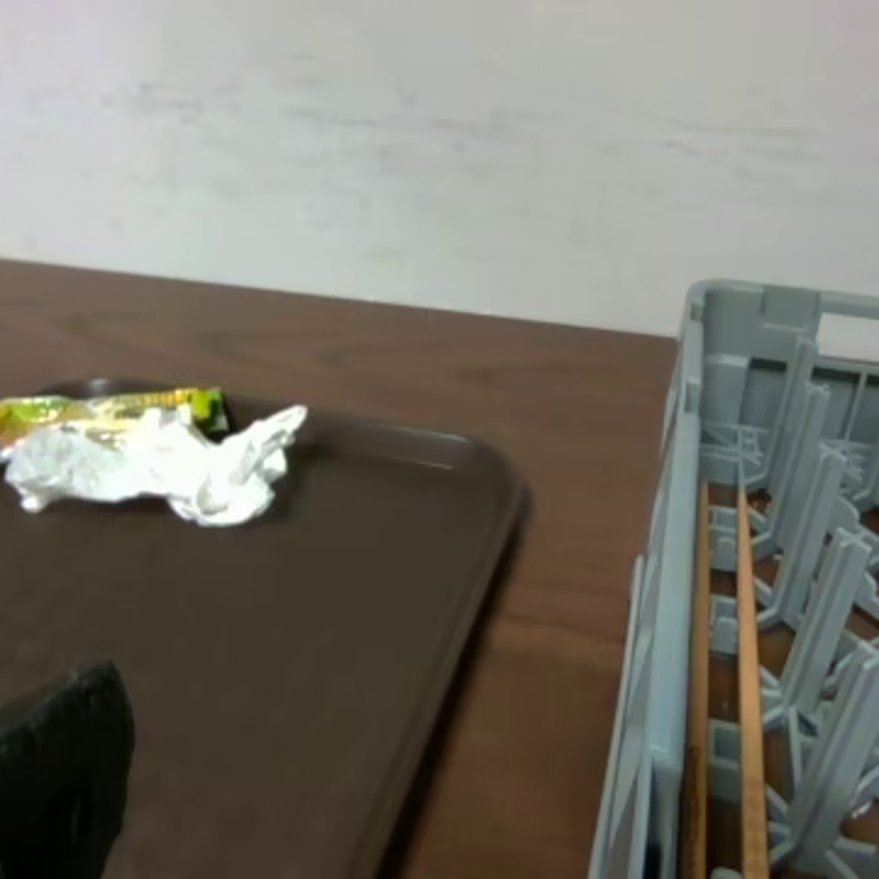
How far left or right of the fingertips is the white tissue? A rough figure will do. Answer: 14 cm to the left
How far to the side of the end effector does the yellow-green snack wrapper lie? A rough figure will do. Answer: 27 cm to the left
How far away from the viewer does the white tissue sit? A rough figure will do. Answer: 38 cm
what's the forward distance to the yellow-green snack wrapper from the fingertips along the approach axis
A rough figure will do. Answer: 31 cm
